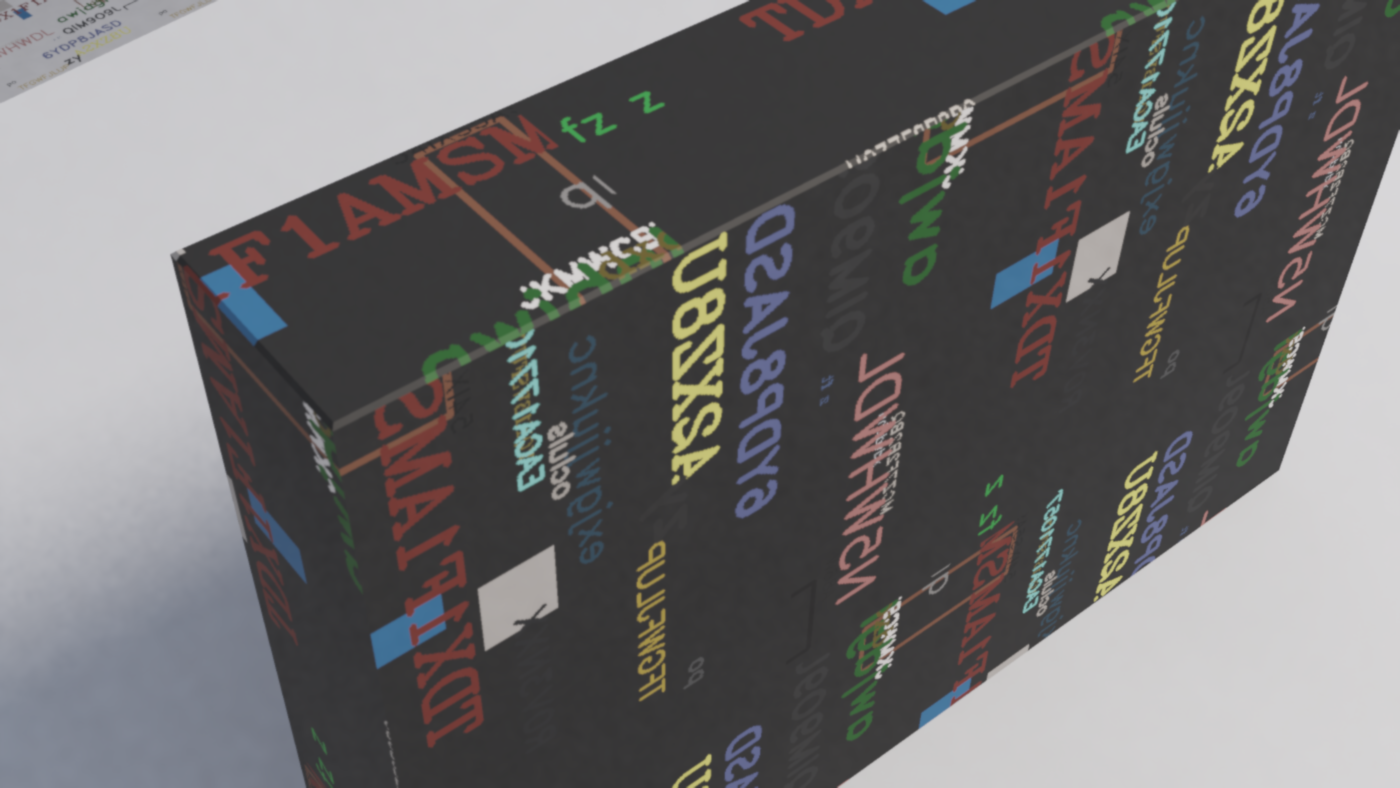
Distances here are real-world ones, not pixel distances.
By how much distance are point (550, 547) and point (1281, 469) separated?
291mm

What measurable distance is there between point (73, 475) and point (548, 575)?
25.6cm

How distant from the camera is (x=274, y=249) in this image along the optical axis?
0.275 meters

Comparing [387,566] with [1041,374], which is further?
[1041,374]

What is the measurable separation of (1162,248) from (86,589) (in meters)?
0.293

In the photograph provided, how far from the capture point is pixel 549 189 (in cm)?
28.6

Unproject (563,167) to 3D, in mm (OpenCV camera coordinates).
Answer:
(-22, -37, 290)

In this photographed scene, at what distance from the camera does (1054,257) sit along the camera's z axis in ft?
1.165

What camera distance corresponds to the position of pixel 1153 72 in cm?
33.9

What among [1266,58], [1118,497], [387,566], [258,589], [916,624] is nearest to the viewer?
[387,566]

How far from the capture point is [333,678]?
12.37 inches

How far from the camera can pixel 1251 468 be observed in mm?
499

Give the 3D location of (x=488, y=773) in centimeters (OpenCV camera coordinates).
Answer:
(-3.9, 6.9, 32.8)

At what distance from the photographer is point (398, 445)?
25.9 centimetres

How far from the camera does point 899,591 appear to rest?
0.397 metres

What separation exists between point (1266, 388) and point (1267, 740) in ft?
0.300

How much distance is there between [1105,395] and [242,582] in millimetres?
234

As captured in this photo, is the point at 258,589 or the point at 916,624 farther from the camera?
the point at 916,624

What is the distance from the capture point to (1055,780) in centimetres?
44.1

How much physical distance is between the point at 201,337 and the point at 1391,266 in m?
0.428

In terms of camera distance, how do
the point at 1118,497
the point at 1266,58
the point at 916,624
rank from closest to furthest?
the point at 1266,58
the point at 916,624
the point at 1118,497

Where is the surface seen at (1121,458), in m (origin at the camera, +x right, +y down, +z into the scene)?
(0.103, 0.016, 0.435)

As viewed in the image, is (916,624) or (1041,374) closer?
(1041,374)
